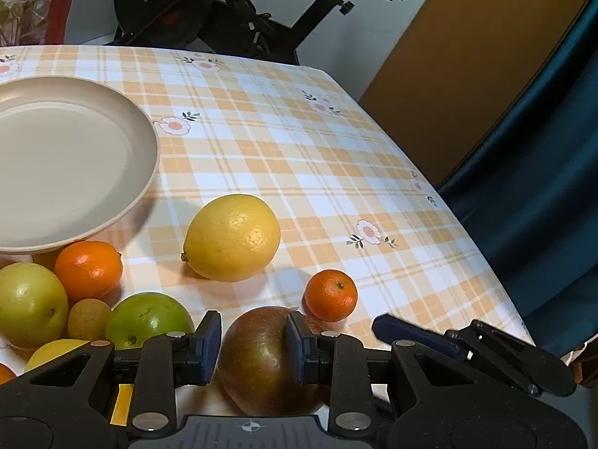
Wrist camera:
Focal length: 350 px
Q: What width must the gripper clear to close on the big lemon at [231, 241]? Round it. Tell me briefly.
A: 6 centimeters wide.
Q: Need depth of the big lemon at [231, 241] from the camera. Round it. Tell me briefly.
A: About 20 centimeters from the camera.
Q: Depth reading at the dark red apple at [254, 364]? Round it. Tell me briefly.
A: Roughly 15 centimeters.
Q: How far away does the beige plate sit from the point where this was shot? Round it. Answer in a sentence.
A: The camera is 23 centimeters from the beige plate.
